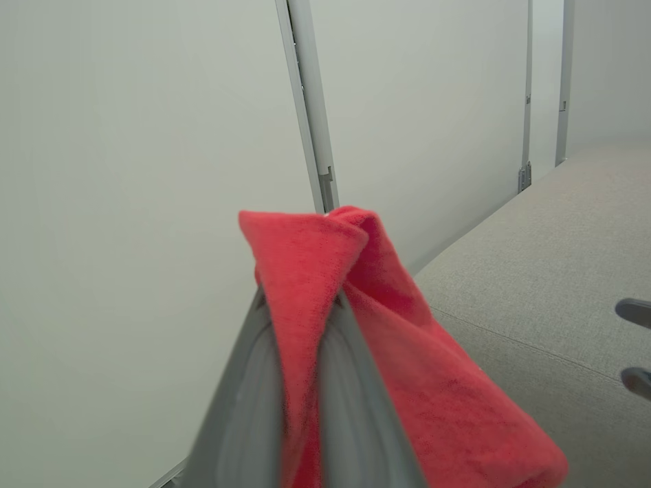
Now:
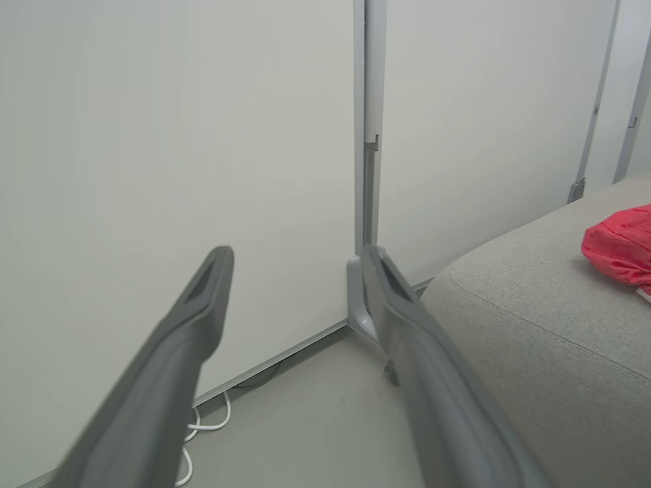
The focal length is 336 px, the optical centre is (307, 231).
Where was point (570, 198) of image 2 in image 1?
[520, 184]
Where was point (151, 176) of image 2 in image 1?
[121, 249]
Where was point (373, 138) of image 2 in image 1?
[326, 170]
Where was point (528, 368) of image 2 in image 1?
[489, 370]
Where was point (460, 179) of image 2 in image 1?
[414, 188]
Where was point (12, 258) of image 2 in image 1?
out of view
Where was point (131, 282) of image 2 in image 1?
[117, 351]
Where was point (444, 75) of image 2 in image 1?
[381, 100]
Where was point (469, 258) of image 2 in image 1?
[428, 272]
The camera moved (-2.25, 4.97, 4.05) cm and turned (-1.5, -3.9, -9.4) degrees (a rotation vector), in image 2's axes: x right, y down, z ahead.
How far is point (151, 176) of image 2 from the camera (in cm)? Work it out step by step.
Same point in image 1: (121, 249)
Lens distortion: small
With the camera's turn undone = (121, 249) rotated by (1.5, 3.9, 9.4) degrees = (150, 212)
Disparity in y = 212 - 176 = 36 px
Pixels from centre = 212 - 231 = -19 px
Depth = (focal length * move down - pixels from centre * move ahead) / disparity = (336 * 4.97 - (-19) * 4.05) / 36 = (1669.92 - (-76.95)) / 36 = 1746.87 / 36 = 48.5 cm
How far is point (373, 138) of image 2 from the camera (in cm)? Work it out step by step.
Same point in image 1: (326, 170)
Lens distortion: small
With the camera's turn undone = (326, 170) rotated by (1.5, 3.9, 9.4) degrees = (360, 166)
Disparity in y = 166 - 138 = 28 px
Pixels from centre = 166 - 231 = -65 px
Depth = (focal length * move down - pixels from centre * move ahead) / disparity = (336 * 4.97 - (-65) * 4.05) / 28 = (1669.92 - (-263.25)) / 28 = 1933.17 / 28 = 69.0 cm
